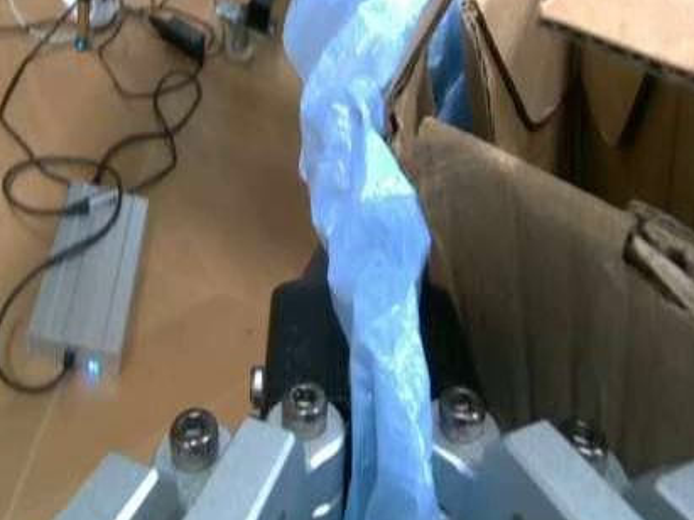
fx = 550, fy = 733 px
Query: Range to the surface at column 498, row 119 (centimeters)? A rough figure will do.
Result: 12 centimeters.
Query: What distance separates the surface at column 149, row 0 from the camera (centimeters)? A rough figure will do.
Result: 128 centimeters.
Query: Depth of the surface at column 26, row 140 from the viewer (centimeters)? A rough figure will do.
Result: 95 centimeters.
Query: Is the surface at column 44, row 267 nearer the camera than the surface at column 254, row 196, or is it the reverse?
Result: The surface at column 44, row 267.
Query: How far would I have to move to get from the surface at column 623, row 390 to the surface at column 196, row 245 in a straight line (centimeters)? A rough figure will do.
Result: 93 centimeters.
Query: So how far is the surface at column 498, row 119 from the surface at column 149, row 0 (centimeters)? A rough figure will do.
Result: 134 centimeters.
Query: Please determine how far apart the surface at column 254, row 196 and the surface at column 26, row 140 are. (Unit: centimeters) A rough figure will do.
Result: 43 centimeters.
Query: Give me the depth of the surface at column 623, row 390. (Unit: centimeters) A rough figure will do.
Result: 11 centimeters.
